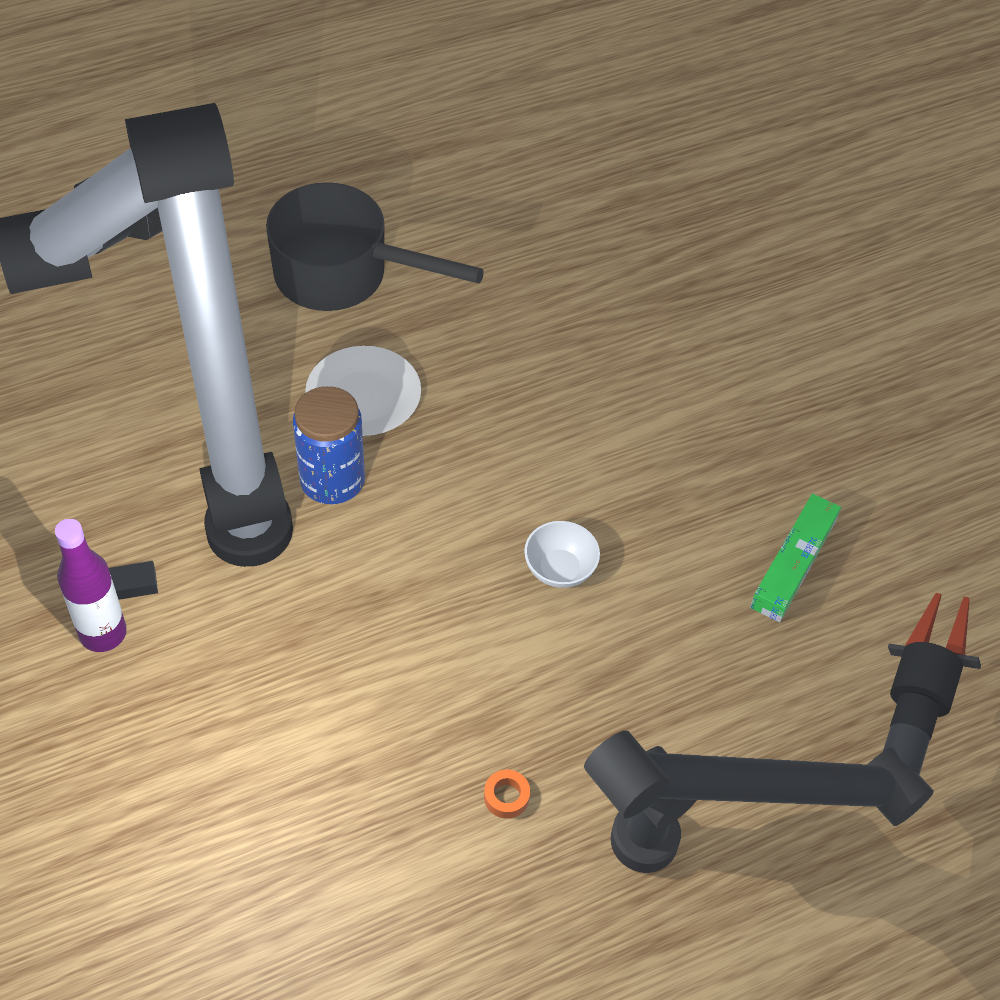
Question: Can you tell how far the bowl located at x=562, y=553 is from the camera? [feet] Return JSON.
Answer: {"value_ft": 6.8}

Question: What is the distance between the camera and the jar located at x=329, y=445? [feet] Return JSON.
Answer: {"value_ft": 6.6}

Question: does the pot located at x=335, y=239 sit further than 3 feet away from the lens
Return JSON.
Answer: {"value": true}

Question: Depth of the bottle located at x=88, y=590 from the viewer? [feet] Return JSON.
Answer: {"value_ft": 6.1}

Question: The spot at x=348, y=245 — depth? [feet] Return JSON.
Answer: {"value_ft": 7.8}

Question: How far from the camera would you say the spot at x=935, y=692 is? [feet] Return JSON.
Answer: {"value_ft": 6.0}

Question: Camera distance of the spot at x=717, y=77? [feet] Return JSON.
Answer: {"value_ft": 8.6}

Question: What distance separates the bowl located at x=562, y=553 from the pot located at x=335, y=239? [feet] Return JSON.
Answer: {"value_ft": 2.1}

